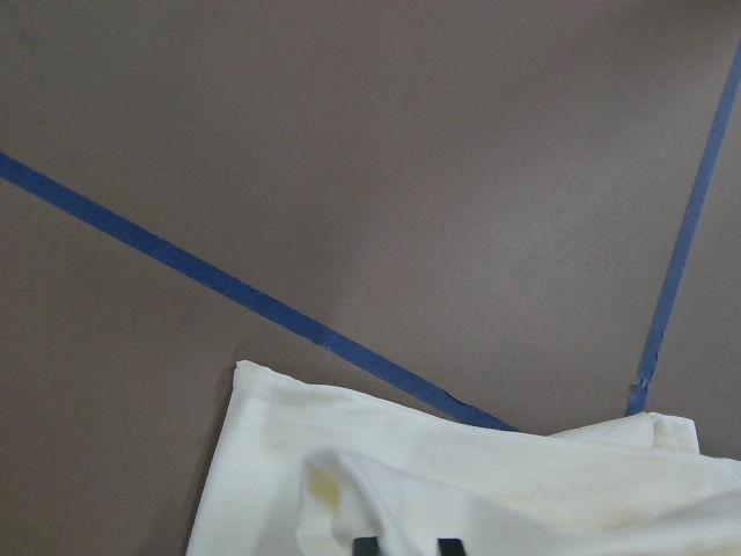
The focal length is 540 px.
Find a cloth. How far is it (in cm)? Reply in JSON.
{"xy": [320, 468], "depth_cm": 20.7}
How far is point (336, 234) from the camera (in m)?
0.27
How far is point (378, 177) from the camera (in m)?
0.28
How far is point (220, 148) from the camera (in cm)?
26.6
